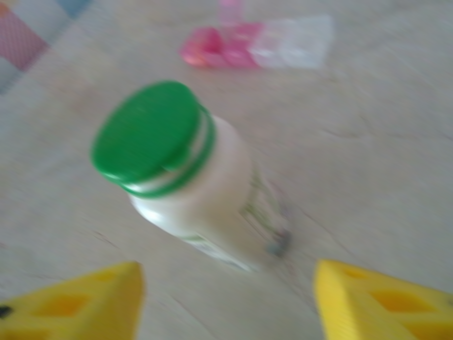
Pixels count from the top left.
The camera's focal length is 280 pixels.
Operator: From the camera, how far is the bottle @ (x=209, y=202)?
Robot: 9.4 centimetres
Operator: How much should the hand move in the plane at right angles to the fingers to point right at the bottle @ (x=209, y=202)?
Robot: left by 0.6 centimetres, up by 2.1 centimetres
